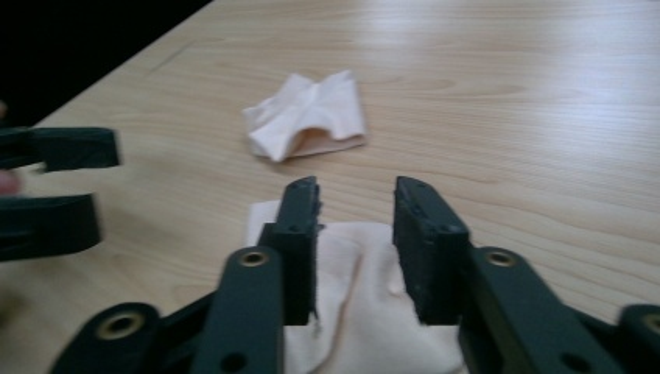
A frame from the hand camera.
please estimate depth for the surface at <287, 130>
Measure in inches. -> Approximately 9.8 in.
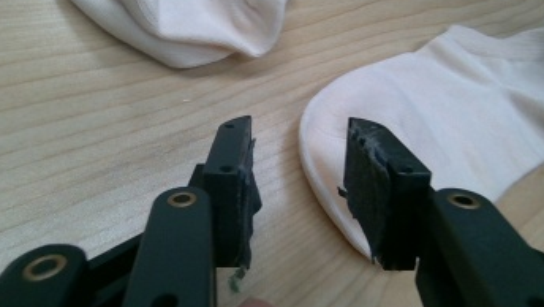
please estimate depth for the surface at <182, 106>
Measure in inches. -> Approximately 4.9 in.
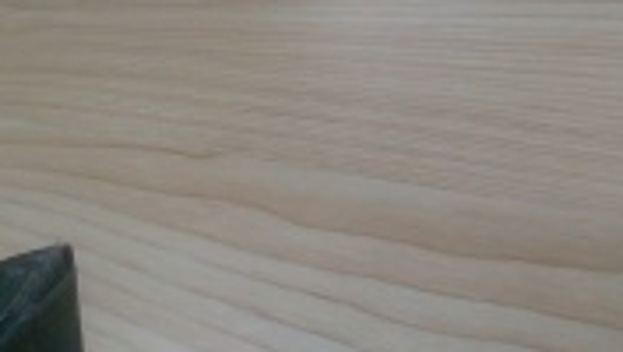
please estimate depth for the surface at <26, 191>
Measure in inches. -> Approximately 9.5 in.
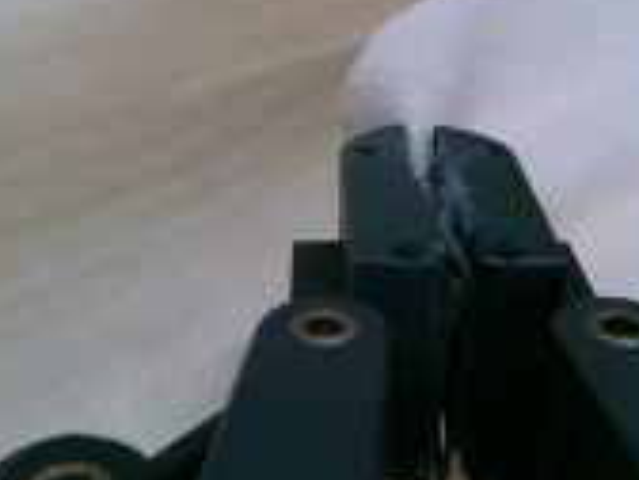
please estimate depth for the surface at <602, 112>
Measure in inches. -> Approximately 5.5 in.
